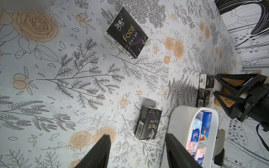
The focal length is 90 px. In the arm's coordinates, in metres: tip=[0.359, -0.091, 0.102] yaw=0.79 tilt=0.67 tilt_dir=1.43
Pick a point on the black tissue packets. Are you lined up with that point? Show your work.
Black tissue packets: pixel (127, 32)
Spot straight below the gripper: (108, 110)
Offset right in the image ≈ 0.025 m
Offset up in the image ≈ 0.124 m
Image right, in the arm's axes = (cos(yaw), sin(yaw)) = (cos(0.79), sin(0.79)) = (0.704, 0.710)
Image up, in the arm's axes = (-sin(yaw), cos(yaw)) = (-0.710, 0.704)
Move = offset right × image right + offset up × image up = 0.025 × (0.704, 0.710) + 0.124 × (-0.710, 0.704) = (-0.070, 0.105) m
Target = tip + move = (0.359, -0.091) + (-0.070, 0.105) = (0.289, 0.014) m
Length of the move = √((-0.070)² + 0.105²) = 0.126 m
Lined up (within 0.02 m)? 0.126 ≥ 0.02, so no
